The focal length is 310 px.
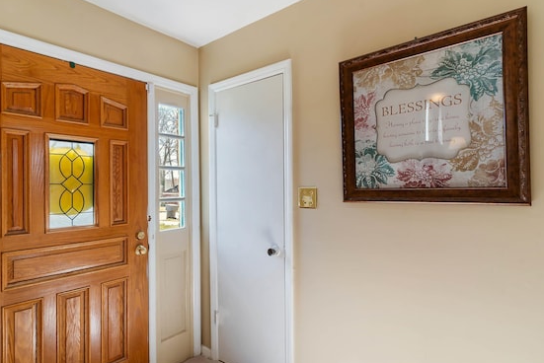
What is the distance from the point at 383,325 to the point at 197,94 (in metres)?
2.01

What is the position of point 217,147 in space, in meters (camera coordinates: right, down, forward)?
(-0.41, -0.26, 2.32)

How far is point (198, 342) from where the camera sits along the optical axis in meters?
2.41

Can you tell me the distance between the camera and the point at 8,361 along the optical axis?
57.7 inches

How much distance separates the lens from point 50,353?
1.61m

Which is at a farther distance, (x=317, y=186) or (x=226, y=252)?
(x=226, y=252)

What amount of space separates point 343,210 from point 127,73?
1.60 metres

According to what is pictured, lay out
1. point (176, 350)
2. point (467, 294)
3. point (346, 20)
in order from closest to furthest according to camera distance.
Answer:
point (467, 294) < point (346, 20) < point (176, 350)

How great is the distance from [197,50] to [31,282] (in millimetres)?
1935

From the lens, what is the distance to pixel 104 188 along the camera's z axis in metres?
1.83

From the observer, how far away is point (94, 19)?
5.97 ft

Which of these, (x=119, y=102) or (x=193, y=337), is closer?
(x=119, y=102)

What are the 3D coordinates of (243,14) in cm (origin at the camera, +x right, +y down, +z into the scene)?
(-19, -108, 200)

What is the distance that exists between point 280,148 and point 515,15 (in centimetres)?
121

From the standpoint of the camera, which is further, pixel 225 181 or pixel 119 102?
pixel 225 181

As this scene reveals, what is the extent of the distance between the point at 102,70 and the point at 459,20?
191 cm

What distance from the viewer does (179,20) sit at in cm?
204

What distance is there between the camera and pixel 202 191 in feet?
7.96

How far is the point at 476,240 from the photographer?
1360mm

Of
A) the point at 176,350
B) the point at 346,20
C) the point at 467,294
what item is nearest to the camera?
the point at 467,294

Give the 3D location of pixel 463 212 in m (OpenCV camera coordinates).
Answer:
(0.83, 0.14, 1.39)

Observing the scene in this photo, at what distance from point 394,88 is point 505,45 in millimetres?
429

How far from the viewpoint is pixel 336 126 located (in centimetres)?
174
